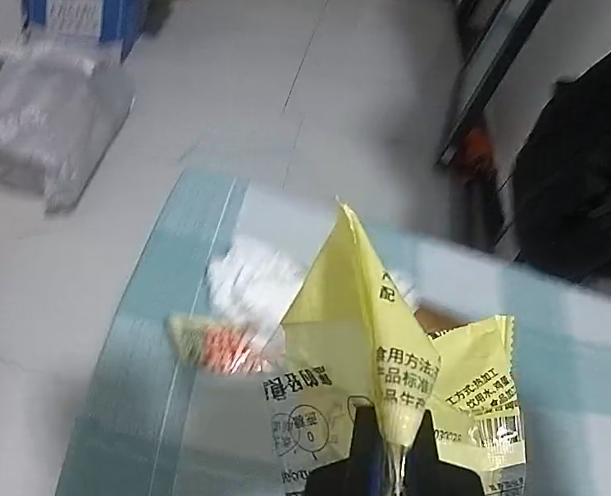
What is the distance between pixel (531, 80) and pixel (601, 293), measured point to point?
A) 0.082 m B) 0.157 m C) 0.574 m D) 0.300 m
=> C) 0.574 m
What is the distance between pixel (45, 339) and pixel (298, 249), measured point to point?
A) 0.797 m B) 0.511 m C) 0.328 m D) 0.211 m
=> B) 0.511 m
What is the distance between pixel (61, 152) and pixel (129, 202), measured point to point?
A) 0.047 m B) 0.087 m C) 0.163 m
=> C) 0.163 m
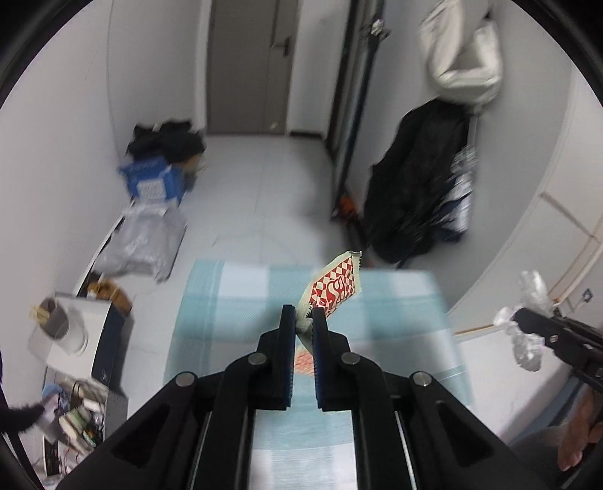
What is the distance between pixel (117, 304) and pixel (296, 170), measured point to point?
A) 1.342 m B) 0.539 m C) 0.851 m
=> A) 1.342 m
What is the distance between pixel (205, 127) and pixel (294, 217), measured point to point?
A) 6.651 m B) 1.575 m C) 13.669 m D) 3.236 m
=> B) 1.575 m
What is the distance between pixel (470, 179) and pixel (210, 195), measured point to point?
A) 2.654 m B) 1.218 m C) 12.611 m D) 5.786 m
=> B) 1.218 m
